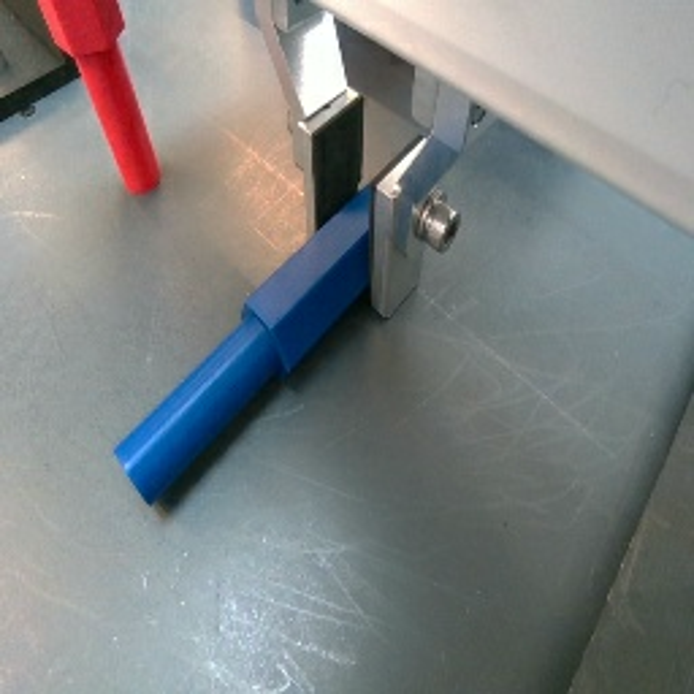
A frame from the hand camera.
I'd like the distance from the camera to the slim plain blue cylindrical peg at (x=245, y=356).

About 12.4cm

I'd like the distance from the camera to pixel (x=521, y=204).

About 16.6cm

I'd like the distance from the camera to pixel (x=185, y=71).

About 21.4cm

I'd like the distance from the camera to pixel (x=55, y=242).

About 16.1cm

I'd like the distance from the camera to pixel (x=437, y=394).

About 12.9cm

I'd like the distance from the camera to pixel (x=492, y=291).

About 14.7cm

